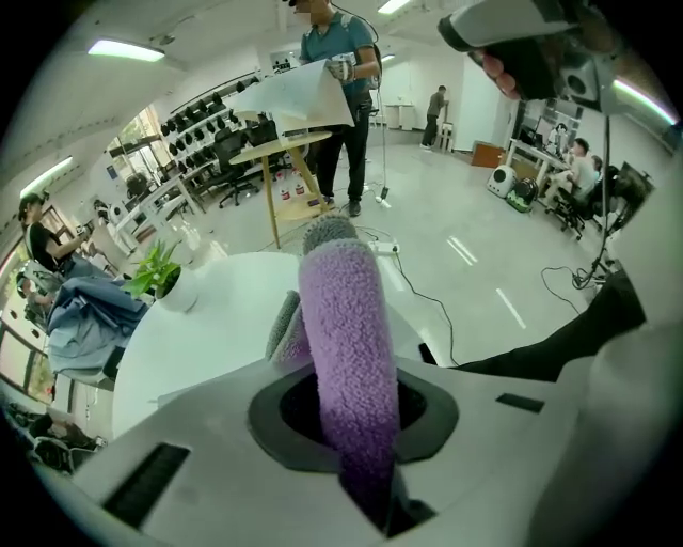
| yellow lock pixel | yellow lock not found |
| cloth pixel | (345, 331) |
| farther from lens, the spot at pixel (234, 181) or the spot at pixel (427, 312) | the spot at pixel (234, 181) |
| table (x, y) | (203, 331) |
